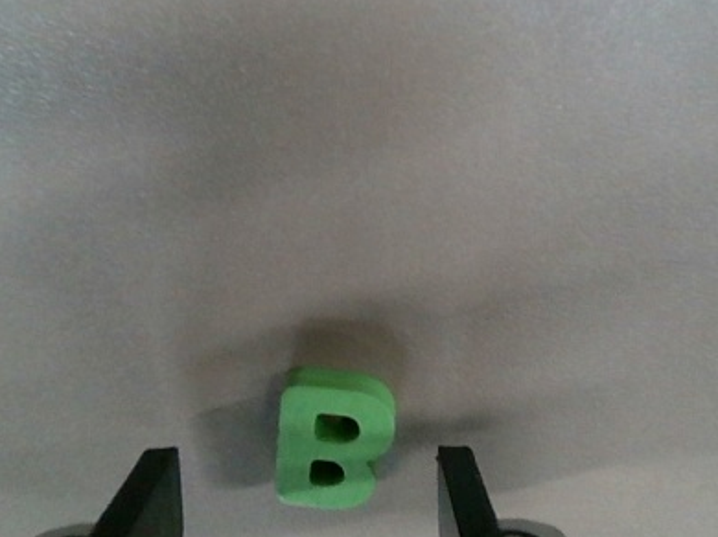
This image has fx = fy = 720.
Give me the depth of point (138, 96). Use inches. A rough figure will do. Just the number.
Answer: 5
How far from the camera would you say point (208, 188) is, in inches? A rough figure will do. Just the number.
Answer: 6
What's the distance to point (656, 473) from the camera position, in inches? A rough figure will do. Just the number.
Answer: 6
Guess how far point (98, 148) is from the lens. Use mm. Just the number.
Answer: 139
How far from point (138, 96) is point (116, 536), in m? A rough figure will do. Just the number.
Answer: 0.08
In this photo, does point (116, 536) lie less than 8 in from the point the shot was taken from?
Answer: yep
